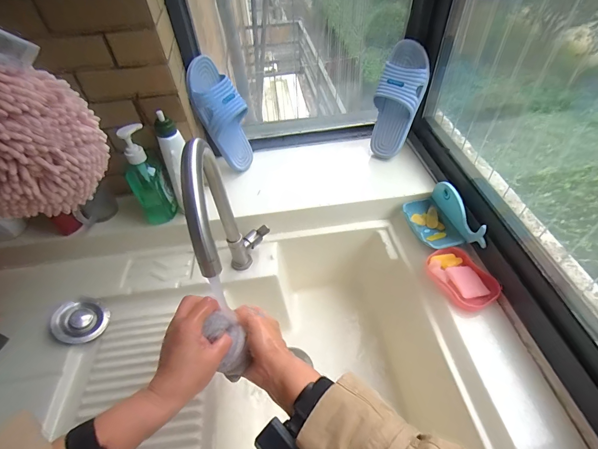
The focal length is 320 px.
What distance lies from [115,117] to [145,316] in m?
0.356

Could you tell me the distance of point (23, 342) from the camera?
54.6 centimetres

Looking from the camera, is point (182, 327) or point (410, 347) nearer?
point (182, 327)

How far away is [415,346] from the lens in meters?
0.733

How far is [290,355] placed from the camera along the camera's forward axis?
38.5 centimetres

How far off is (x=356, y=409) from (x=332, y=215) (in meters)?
0.411

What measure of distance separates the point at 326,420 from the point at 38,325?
54.5 centimetres

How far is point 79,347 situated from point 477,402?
62.3 centimetres

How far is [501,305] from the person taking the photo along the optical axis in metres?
0.520

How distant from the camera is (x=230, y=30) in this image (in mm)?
957

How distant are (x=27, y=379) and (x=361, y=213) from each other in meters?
0.648

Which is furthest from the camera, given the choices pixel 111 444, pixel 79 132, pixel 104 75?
pixel 104 75

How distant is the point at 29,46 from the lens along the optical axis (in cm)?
30.2

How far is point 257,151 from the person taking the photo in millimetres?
771

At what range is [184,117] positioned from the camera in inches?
23.05

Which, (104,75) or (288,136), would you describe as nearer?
(104,75)

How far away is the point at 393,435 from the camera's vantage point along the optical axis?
296mm

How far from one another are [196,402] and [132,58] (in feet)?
1.762

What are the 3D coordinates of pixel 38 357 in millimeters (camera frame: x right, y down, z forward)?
(-436, 222, 537)

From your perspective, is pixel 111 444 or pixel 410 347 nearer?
pixel 111 444

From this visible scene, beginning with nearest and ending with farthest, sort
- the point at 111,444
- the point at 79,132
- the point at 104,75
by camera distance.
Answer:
the point at 111,444
the point at 79,132
the point at 104,75

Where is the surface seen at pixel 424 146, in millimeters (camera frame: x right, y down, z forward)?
(285, -176, 728)

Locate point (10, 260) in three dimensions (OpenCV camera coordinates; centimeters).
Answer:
(-57.0, 7.0, 63.4)
